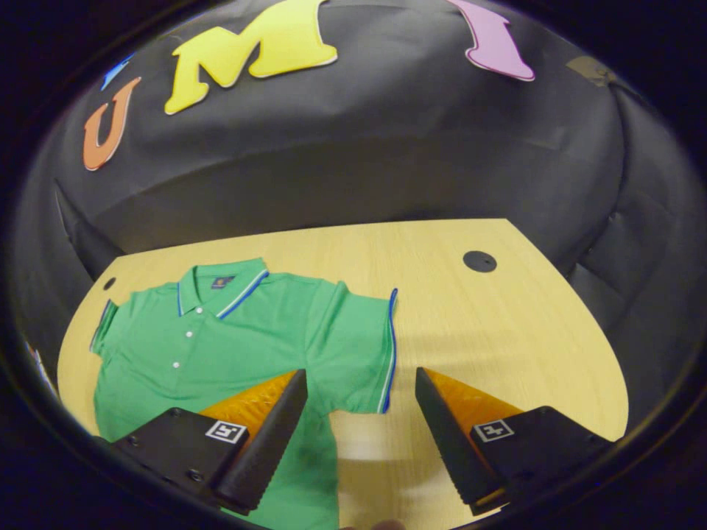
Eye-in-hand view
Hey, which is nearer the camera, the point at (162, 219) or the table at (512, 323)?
The table at (512, 323).
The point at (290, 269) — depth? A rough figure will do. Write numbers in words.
Thirty-six centimetres.
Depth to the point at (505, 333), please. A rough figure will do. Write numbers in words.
Twenty-two centimetres.
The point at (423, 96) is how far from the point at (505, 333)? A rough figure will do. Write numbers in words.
Forty-one centimetres.
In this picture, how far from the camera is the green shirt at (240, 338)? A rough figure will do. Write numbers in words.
Twenty-five centimetres.
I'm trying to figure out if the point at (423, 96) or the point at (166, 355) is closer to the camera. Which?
The point at (166, 355).
